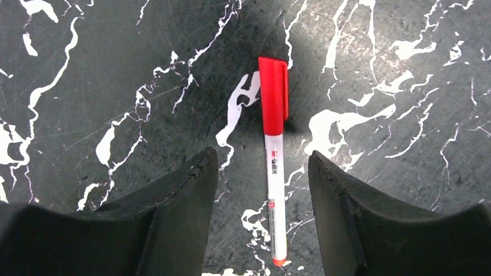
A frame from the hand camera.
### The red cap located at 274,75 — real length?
About 0.040m.

